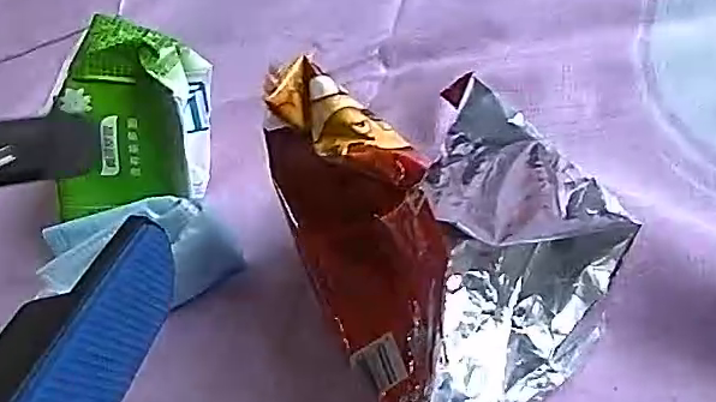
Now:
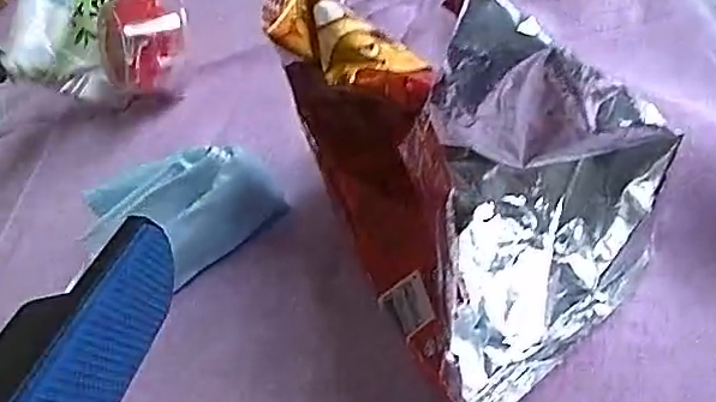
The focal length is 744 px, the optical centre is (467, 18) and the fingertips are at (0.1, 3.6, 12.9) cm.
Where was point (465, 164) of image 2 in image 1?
[453, 238]
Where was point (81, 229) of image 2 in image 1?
[40, 264]
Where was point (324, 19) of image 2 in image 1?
[319, 94]
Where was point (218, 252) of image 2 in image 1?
[177, 302]
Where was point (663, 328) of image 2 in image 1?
[612, 395]
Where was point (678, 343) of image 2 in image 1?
out of view
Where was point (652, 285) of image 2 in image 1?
[602, 358]
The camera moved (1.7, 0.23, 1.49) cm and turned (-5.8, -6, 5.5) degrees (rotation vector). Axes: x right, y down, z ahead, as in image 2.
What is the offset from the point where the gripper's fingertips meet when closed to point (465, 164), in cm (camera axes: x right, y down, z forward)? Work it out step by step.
Same point in image 1: (453, 238)
Lens distortion: small
Corrected for the turn = (453, 238) rotated by (5.8, 6, -5.5) degrees = (548, 156)
Disparity in x = 548 - 465 = 83 px
Pixels from centre = 548 - 467 = 81 px
Depth = (focal length · move right - pixels from centre · move ahead) / disparity = (744 · 1.7 - 81 · 1.49) / 83 = (1264.8 - 120.69) / 83 = 1144.11 / 83 = 13.8 cm
Right of the camera = (x - centre x) · depth / focal length = (465 - 467) · 13.8 / 744 = 0.0 cm
Down from the camera = (y - centre y) · depth / focal length = (164 - 18) · 13.8 / 744 = 2.7 cm
Offset = (right, down, depth) - fingertips = (0.0, 2.7, 13.8) - (0.1, 3.6, 12.9) = (-0.1, -0.9, 0.9) cm
Would closing now pinch that exact spot? maybe
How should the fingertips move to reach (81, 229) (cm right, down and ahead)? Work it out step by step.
Same point in image 1: (40, 264)
Lens distortion: too large to triangulate
Depth ≈ 29.3 cm
Right of the camera ≈ -17.4 cm
Down from the camera ≈ 9.5 cm
Offset = (right, down, depth) - fingertips = (-17.4, 9.5, 29.3) - (0.1, 3.6, 12.9) = (-17.5, 5.9, 16.4) cm
Would closing now pinch that exact spot? no
